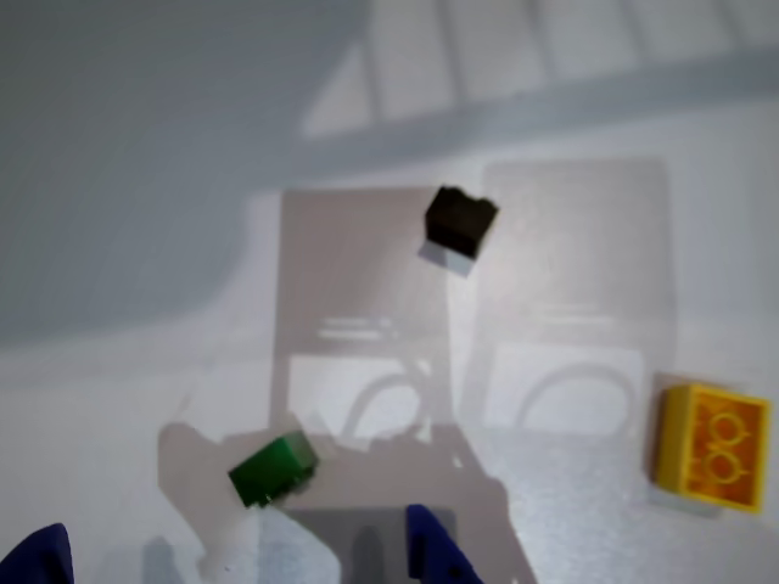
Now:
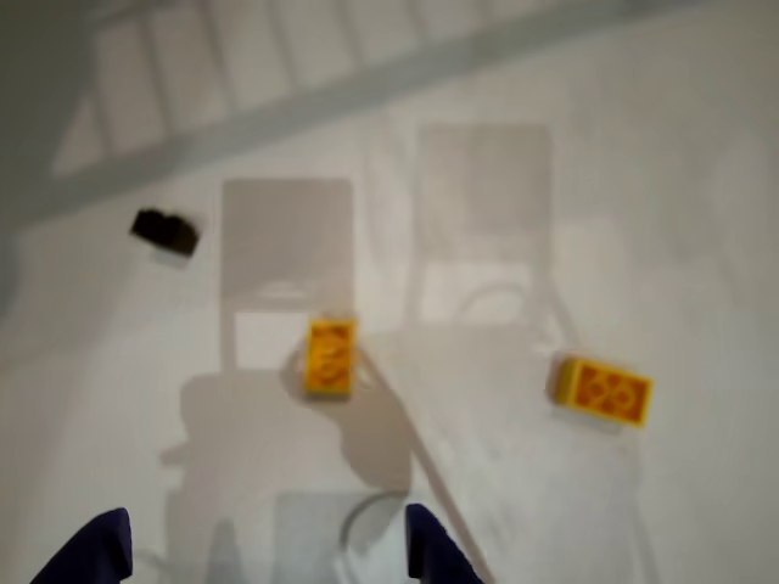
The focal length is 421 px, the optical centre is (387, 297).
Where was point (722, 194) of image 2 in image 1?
out of view
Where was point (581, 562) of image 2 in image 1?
out of view
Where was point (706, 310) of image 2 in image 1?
out of view
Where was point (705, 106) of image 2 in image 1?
out of view
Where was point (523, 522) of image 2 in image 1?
out of view
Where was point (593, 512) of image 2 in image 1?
out of view
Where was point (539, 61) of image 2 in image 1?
out of view
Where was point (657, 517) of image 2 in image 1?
out of view
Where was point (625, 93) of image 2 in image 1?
out of view
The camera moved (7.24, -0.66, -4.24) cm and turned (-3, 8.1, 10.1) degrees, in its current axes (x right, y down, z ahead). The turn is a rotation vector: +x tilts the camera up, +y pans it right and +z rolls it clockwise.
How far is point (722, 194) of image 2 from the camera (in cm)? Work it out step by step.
Match in image 1: out of view, so can't triangulate
Estimated depth ~ 16.6 cm
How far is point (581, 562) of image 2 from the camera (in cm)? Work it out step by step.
Match in image 1: out of view, so can't triangulate
Estimated depth ~ 15.9 cm
